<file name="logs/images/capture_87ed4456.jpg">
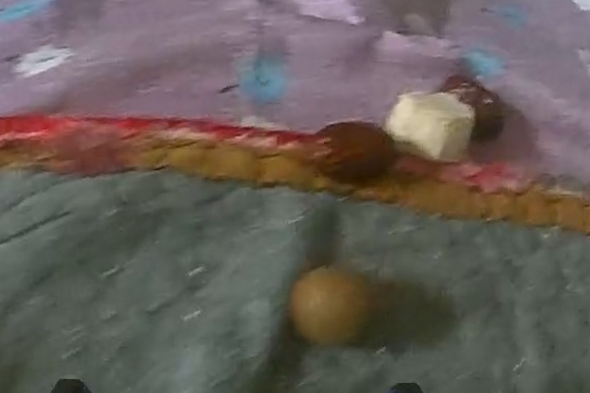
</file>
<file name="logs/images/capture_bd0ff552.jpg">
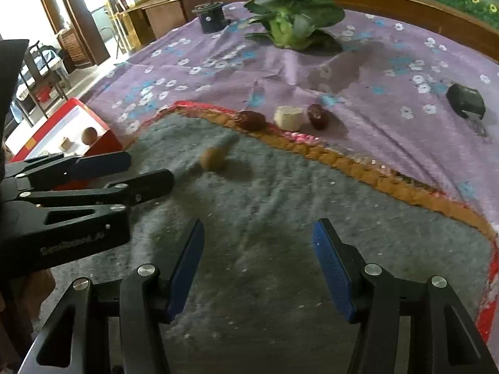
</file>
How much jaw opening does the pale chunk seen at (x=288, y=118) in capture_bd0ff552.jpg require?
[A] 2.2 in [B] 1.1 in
[B]
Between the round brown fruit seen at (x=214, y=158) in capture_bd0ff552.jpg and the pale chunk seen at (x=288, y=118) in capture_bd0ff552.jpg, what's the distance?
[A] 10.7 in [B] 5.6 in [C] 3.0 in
[C]
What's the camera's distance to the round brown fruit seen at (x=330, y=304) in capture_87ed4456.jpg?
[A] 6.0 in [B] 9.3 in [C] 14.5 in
[A]
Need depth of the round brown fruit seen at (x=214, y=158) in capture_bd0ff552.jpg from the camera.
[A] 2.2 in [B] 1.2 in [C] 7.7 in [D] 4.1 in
[C]
